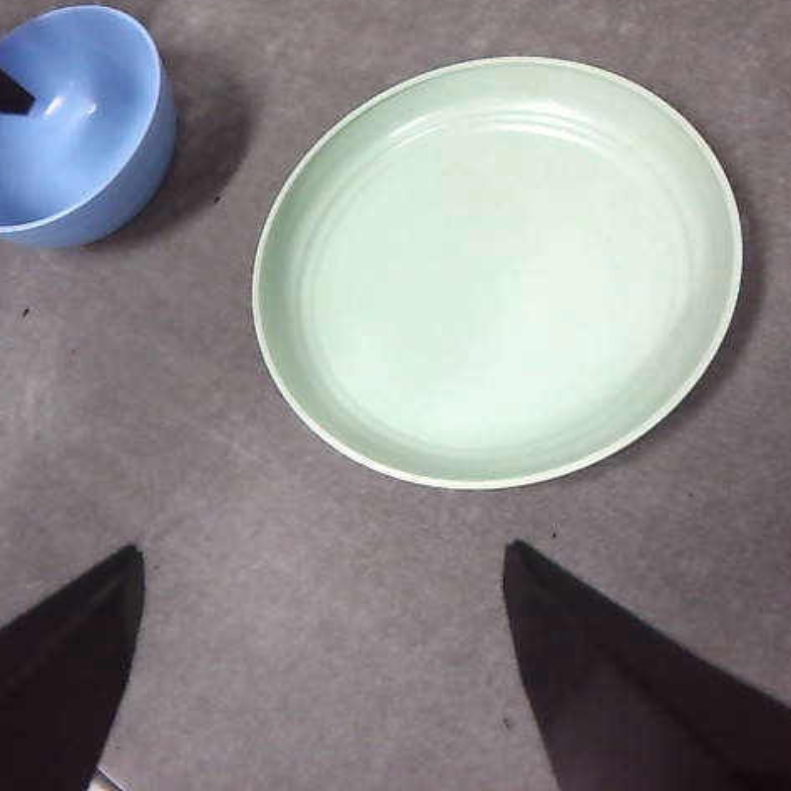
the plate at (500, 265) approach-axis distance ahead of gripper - 23 cm
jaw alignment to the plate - 8 cm right; 0 cm up
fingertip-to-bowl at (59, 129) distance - 39 cm
